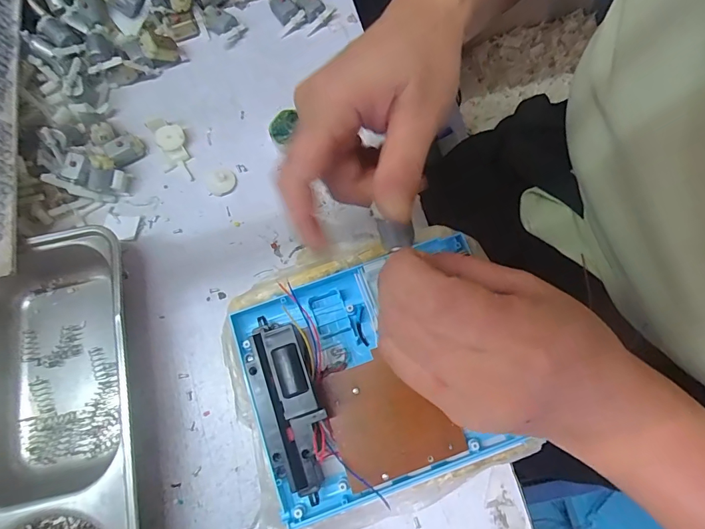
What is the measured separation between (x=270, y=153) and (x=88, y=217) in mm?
154

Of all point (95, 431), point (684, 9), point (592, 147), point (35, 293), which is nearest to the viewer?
point (684, 9)

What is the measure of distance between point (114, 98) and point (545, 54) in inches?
36.09

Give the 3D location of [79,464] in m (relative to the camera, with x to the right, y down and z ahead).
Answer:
(-0.180, 0.132, 0.273)

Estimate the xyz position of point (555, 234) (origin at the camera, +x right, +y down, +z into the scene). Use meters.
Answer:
(0.168, -0.025, 0.343)

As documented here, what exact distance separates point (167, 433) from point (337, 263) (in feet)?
0.55

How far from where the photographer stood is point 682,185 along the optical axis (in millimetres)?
195

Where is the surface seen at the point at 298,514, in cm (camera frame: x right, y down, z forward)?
(-3.1, 14.3, 23.6)

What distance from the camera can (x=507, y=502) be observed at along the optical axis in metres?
0.27

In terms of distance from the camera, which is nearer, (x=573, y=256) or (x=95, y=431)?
(x=95, y=431)

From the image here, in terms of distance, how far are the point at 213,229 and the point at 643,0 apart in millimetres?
296

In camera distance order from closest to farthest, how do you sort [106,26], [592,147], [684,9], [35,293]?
1. [684,9]
2. [592,147]
3. [35,293]
4. [106,26]

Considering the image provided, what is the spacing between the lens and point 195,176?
33.9 cm

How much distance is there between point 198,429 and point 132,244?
15.1 cm

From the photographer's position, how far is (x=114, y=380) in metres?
0.29

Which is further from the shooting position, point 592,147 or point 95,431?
point 95,431

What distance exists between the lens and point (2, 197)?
0.28 m

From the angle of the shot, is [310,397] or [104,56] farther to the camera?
[104,56]

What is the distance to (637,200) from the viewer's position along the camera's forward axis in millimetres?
217

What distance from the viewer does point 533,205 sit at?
356 mm

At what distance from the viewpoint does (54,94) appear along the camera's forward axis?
0.34 metres

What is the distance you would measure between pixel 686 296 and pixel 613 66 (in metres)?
0.12

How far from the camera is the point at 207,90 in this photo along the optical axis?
14.17 inches
